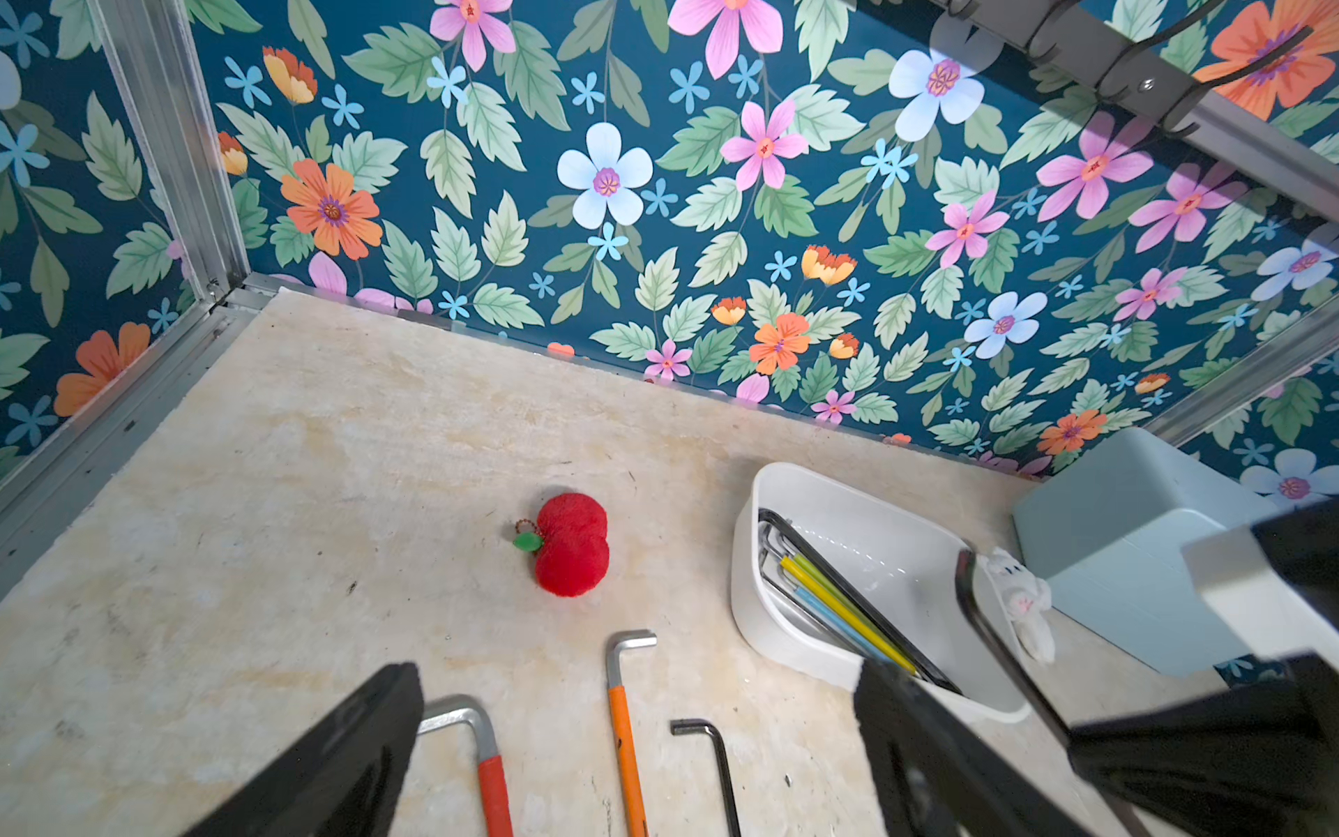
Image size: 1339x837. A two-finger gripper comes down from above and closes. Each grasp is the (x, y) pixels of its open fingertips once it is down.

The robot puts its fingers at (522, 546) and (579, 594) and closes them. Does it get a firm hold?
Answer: No

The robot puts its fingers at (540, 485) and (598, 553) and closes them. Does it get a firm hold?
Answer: No

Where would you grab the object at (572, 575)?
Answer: [[506, 534], [614, 573]]

